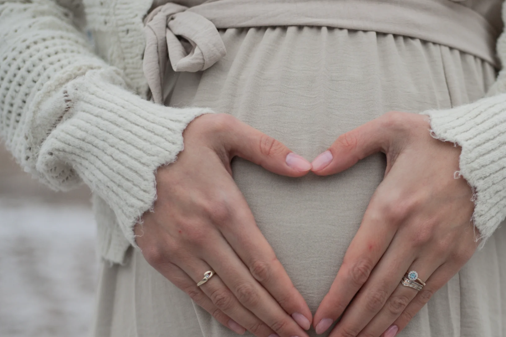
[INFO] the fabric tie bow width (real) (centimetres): 7
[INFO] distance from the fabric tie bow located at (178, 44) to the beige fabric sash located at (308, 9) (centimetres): 10
